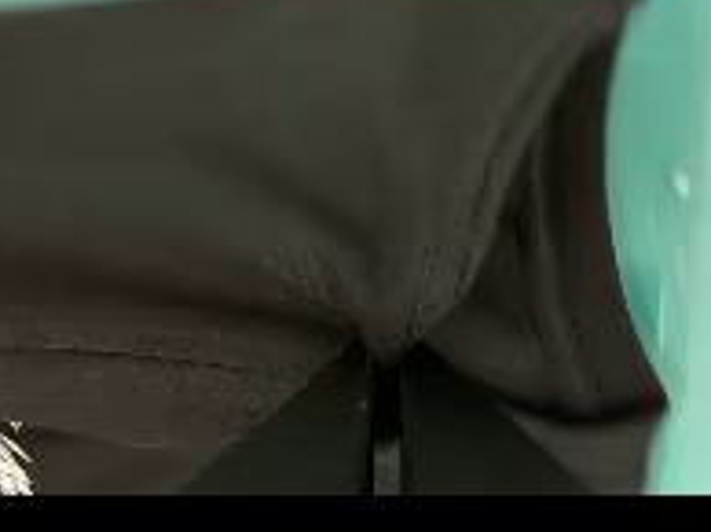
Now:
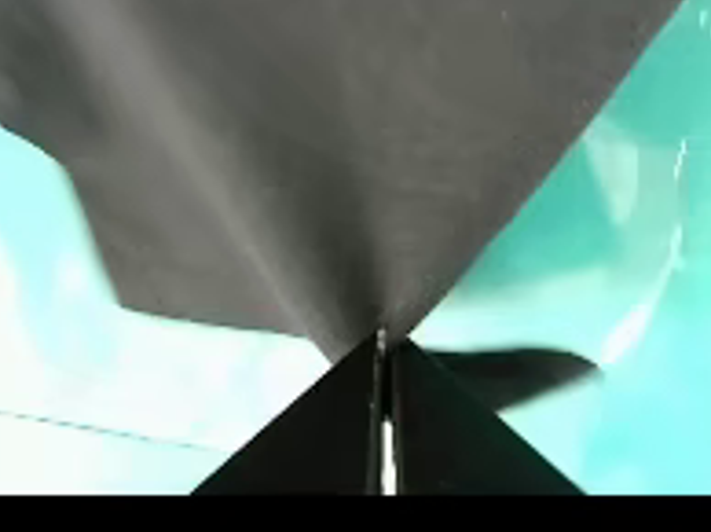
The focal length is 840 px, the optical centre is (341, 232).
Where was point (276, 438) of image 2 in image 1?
on the gripper
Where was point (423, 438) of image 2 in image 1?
on the gripper
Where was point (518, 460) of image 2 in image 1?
on the gripper
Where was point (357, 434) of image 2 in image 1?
on the gripper
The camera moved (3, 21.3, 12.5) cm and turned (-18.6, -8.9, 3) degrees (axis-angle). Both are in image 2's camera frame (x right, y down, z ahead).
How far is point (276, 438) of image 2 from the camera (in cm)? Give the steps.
Same point in image 1: it moves with the camera, so can't triangulate
Depth ≈ 11.8 cm
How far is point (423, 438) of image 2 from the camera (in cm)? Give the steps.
Same point in image 1: it moves with the camera, so can't triangulate
Depth ≈ 12.2 cm
